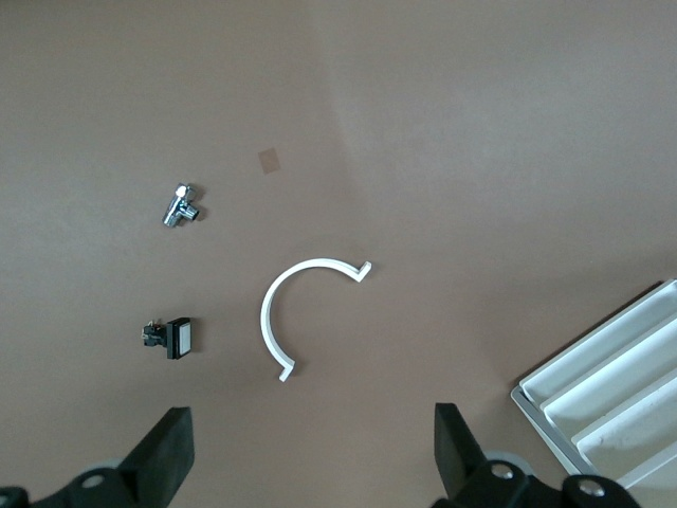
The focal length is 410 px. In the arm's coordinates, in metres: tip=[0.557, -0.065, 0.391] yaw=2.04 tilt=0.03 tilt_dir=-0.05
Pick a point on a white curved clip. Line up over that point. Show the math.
White curved clip: pixel (342, 267)
Going straight down, the gripper lands at: (339, 271)
Offset right in the picture ≈ 0.004 m
Offset up in the picture ≈ 0.006 m
Picture right, in the arm's axes = (cos(yaw), sin(yaw)) = (cos(2.04), sin(2.04)) = (-0.452, 0.892)
Picture up, in the arm's axes = (-sin(yaw), cos(yaw)) = (-0.892, -0.452)
Move = offset right × picture right + offset up × picture up = 0.004 × (-0.452, 0.892) + 0.006 × (-0.892, -0.452) = (-0.007, 0.001) m
Goal = tip + move = (0.557, -0.065) + (-0.007, 0.001) = (0.550, -0.064) m
Length of the move = √((-0.007)² + 0.001²) = 0.007 m
Lined up before the move (within 0.02 m)? 0.007 < 0.02, so yes
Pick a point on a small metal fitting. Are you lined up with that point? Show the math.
Small metal fitting: pixel (180, 209)
Going straight down, the gripper lands at: (339, 271)
Offset right in the picture ≈ -0.208 m
Offset up in the picture ≈ 0.087 m
Picture right, in the arm's axes = (cos(yaw), sin(yaw)) = (cos(2.04), sin(2.04)) = (-0.452, 0.892)
Picture up, in the arm's axes = (-sin(yaw), cos(yaw)) = (-0.892, -0.452)
Move = offset right × picture right + offset up × picture up = -0.208 × (-0.452, 0.892) + 0.087 × (-0.892, -0.452) = (0.016, -0.225) m
Goal = tip + move = (0.557, -0.065) + (0.016, -0.225) = (0.573, -0.290) m
Length of the move = √(0.016² + (-0.225)²) = 0.226 m
Lined up (within 0.02 m)? 0.226 ≥ 0.02, so no
